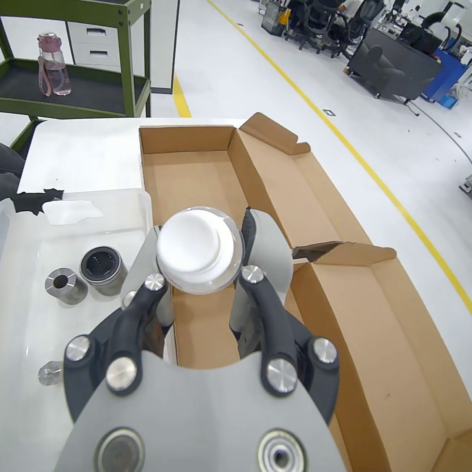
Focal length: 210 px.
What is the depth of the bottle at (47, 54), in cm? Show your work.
Physical span ≈ 21.4 cm
Opposite edges: (43, 33), (56, 94)
Apparent span = √((56 - 43)² + (94 - 33)²) = 62 px
Depth = focal length × physical span / apparent span = 210 × 21.4 / 62 = 72.5 cm
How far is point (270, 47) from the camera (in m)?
3.068
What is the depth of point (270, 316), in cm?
7.3
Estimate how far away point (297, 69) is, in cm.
274.4
